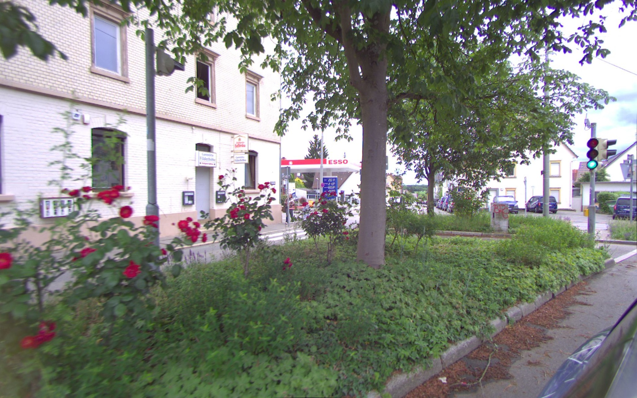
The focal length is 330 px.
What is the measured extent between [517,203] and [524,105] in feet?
104

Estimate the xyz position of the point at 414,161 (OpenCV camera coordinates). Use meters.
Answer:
(4.77, -1.54, 15.59)

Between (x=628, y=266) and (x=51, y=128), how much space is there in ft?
46.1

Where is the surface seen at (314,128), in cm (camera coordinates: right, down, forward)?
(0, -139, 713)

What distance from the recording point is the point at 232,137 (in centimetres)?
1494

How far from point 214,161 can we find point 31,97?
20.7 feet

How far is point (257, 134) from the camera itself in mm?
16518

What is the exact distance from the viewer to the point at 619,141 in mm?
8851

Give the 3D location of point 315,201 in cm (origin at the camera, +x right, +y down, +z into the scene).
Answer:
(3, 11, 579)

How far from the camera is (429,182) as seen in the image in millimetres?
15185

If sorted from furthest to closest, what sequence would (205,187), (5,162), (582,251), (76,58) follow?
(205,187) > (5,162) > (582,251) > (76,58)

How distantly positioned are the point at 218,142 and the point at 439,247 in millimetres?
10451

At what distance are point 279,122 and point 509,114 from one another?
5091mm

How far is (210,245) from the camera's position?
10.6 m

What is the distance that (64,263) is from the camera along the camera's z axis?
7655 mm

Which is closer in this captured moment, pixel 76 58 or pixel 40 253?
pixel 76 58

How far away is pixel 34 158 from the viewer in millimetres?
8401

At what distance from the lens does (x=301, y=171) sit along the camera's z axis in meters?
46.7

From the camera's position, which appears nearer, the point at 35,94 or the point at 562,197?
the point at 35,94

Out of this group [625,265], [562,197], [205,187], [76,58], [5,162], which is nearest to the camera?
[76,58]

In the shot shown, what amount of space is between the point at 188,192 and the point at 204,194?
3.76ft

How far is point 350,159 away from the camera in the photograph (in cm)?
3733

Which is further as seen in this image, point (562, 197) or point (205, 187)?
point (562, 197)
